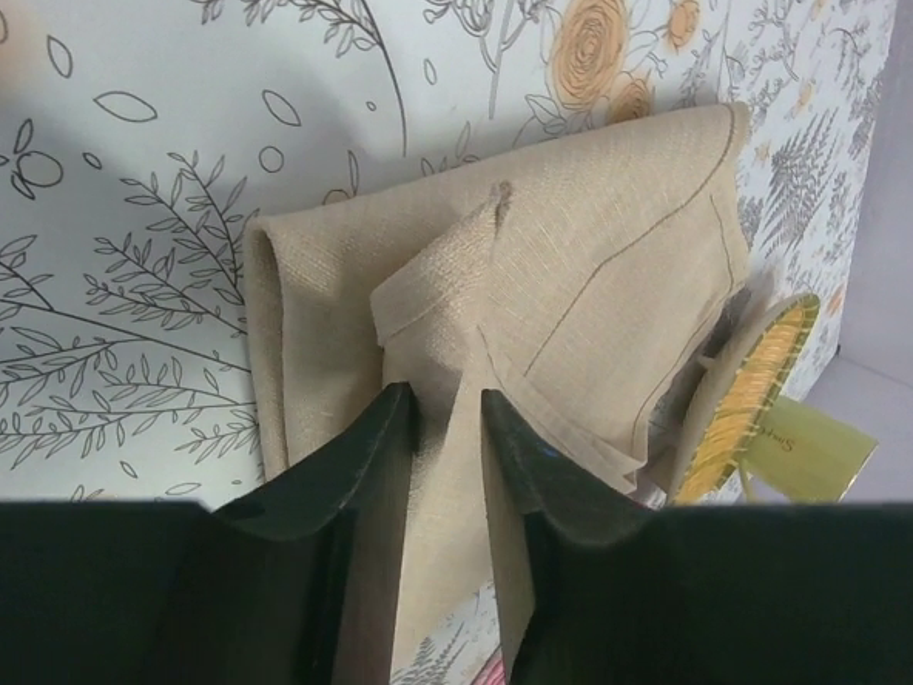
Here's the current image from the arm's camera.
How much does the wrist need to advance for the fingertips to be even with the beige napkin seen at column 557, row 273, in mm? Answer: 74 mm
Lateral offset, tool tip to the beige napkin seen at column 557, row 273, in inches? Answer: Right: 1.6 in
